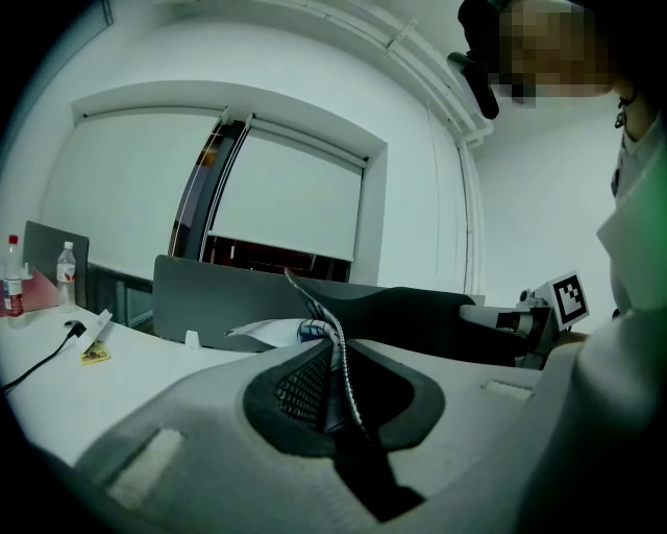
The 3D distance between point 275,292 and point 469,251 comes to 1557 mm.
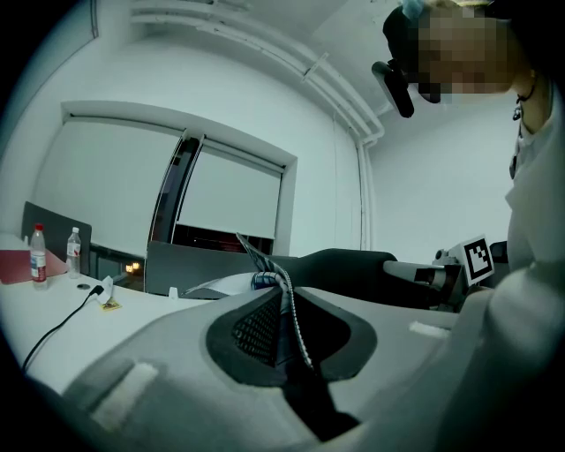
The 3D distance between point 311,214 and point 220,180 comes to 710 mm.
